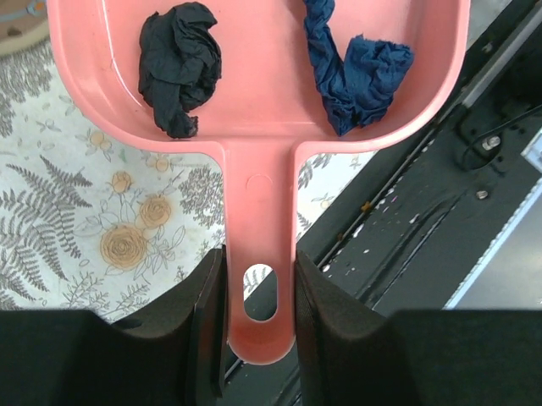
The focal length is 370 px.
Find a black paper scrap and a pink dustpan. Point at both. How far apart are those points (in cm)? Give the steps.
Black paper scrap: pixel (178, 63), depth ≈ 13.5 cm
Pink dustpan: pixel (261, 127), depth ≈ 14.9 cm
Difference across the image ≈ 3.7 cm
Depth difference = 14.9 - 13.5 = 1.4 cm
Total distance = √(difference across the image² + depth difference²) = √(3.7² + 1.4²) = 4.0 cm
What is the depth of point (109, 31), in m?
0.138
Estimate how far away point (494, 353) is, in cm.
3.2
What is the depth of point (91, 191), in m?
0.319
